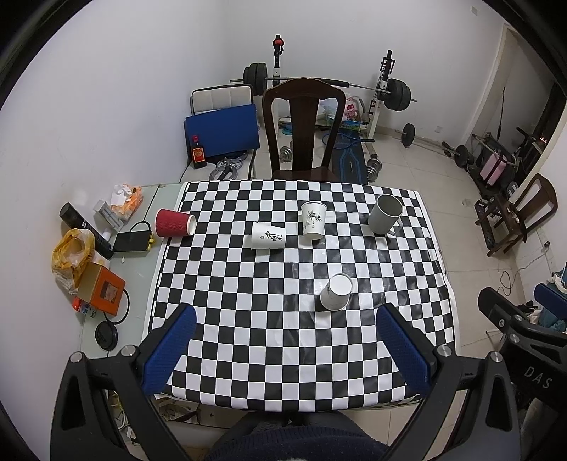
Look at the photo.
### Which of the two, the spot at pixel (465, 180) or the spot at pixel (452, 332), is further from the camera?
spot at pixel (465, 180)

### Looking at this photo, would you say the spot at pixel (389, 187) is nearer to the camera than the spot at pixel (398, 124)? Answer yes or no.
Yes.

### Which one is closer to the lens, the spot at pixel (180, 363) or the spot at pixel (264, 135), in this image?
spot at pixel (180, 363)

### Where along the depth axis is the spot at pixel (347, 131), counting from the camera in metres? Round it.
1.8

### Let me check the distance from the spot at pixel (180, 363) to the spot at pixel (452, 332). Give it in metres. Round it.
0.7

### Please compute the straight-line distance between the spot at pixel (347, 131) and the spot at pixel (389, 187). Give it in metres. Round it.
0.7

